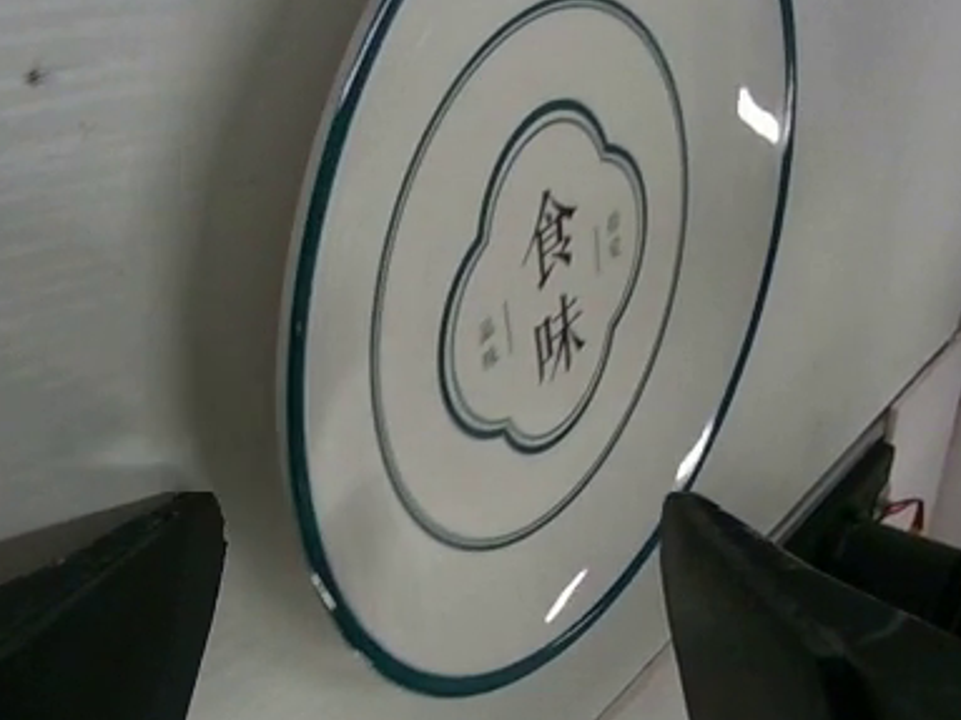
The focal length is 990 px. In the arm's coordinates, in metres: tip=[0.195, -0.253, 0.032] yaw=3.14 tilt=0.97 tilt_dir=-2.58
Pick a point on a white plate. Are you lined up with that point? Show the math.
White plate: at (535, 247)
Going straight down, the gripper lands at: (312, 454)
Offset right in the image ~ 0.065 m
Offset up in the image ~ 0.022 m
Image right, in the arm's axes = (cos(yaw), sin(yaw)) = (cos(3.14), sin(3.14)) = (-1.000, 0.002)
Image up, in the arm's axes = (-sin(yaw), cos(yaw)) = (-0.002, -1.000)
Move = offset right * image right + offset up * image up = 0.065 * (-1.000, 0.002) + 0.022 * (-0.002, -1.000) = (-0.065, -0.022) m
Goal = tip + move = (0.195, -0.253) + (-0.065, -0.022) = (0.130, -0.275) m
Length of the move = sqrt((-0.065)**2 + (-0.022)**2) = 0.069 m
Lined up (within 0.02 m)? 0.069 >= 0.02, so no
